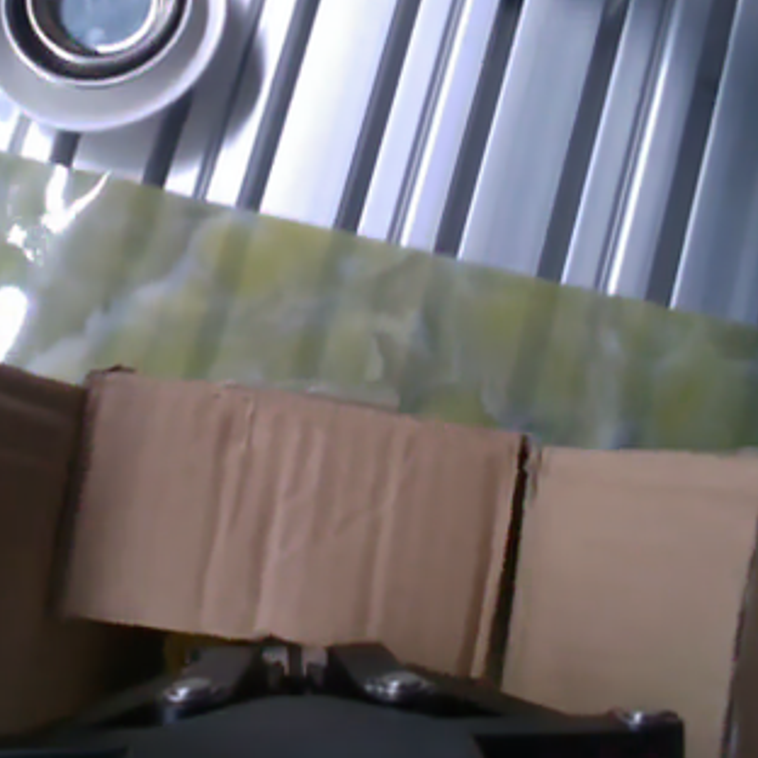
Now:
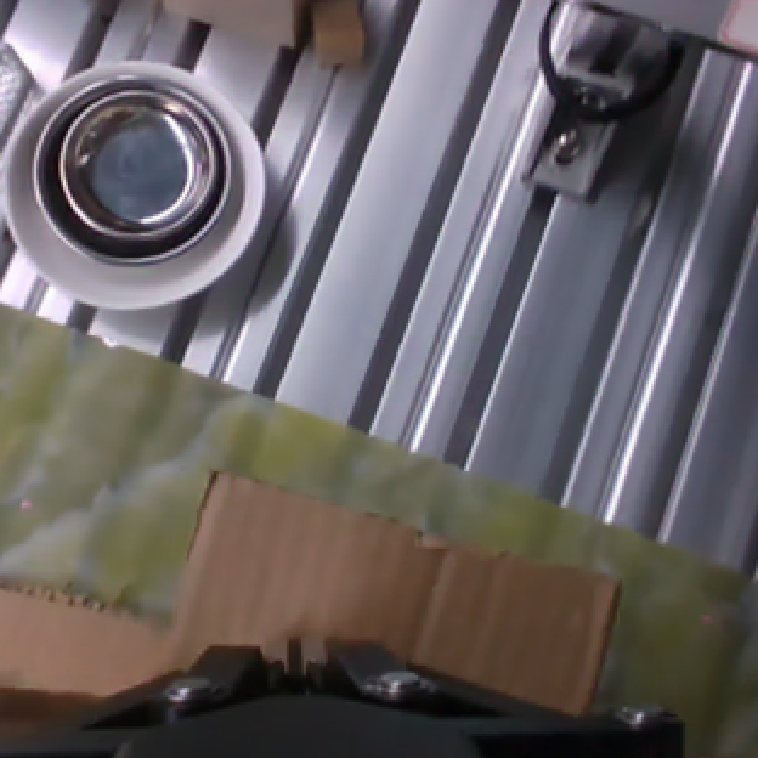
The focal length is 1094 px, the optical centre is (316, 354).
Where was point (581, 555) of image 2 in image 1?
[585, 328]
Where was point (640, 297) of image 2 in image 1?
[627, 65]
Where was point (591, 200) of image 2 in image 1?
out of view
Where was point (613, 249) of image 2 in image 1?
[594, 22]
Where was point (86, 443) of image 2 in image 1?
[76, 270]
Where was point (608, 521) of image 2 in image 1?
[612, 290]
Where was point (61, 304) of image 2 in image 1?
[42, 143]
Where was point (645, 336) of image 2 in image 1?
[635, 103]
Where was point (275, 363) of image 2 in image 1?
[257, 174]
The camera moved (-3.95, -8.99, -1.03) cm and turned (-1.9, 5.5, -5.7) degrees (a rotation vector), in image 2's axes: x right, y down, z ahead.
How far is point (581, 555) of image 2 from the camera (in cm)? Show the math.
Same point in image 1: (585, 328)
Lens distortion: small
Corrected for the turn = (585, 328) rotated by (1.9, -5.5, 5.7) degrees = (479, 314)
Shift in y = 314 − 555 = -241 px
Pixels from centre = 314 − 354 = -40 px
Depth = (focal length × move down − pixels from centre × move ahead) / shift = (1094 × (-8.99) − (-40) × (-1.03)) / (-241) = (-9835.06 − 41.2) / (-241) = -9876.26 / (-241) = 41.0 cm
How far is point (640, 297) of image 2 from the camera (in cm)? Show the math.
Same point in image 1: (627, 65)
Lens distortion: small
Corrected for the turn = (627, 65) rotated by (1.9, -5.5, 5.7) degrees = (547, 60)
Shift in y = 60 − 297 = -237 px
Pixels from centre = 60 − 354 = -294 px
Depth = (focal length × move down − pixels from centre × move ahead) / shift = (1094 × (-8.99) − (-294) × (-1.03)) / (-237) = (-9835.06 − 302.82) / (-237) = -10137.88 / (-237) = 42.8 cm
